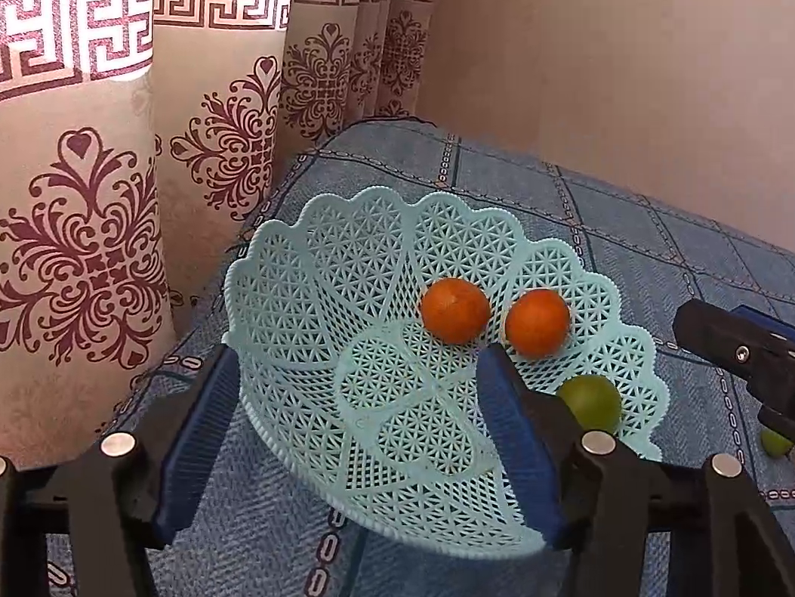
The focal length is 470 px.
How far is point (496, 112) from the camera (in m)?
1.089
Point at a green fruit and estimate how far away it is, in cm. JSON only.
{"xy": [592, 396], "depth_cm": 18.4}
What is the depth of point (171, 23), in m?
0.277
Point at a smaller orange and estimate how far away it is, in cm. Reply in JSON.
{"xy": [537, 321], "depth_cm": 21.6}
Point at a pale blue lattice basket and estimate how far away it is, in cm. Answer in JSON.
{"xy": [365, 406], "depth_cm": 21.3}
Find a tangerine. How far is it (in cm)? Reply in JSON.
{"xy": [454, 307], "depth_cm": 23.6}
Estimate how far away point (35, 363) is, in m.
0.185
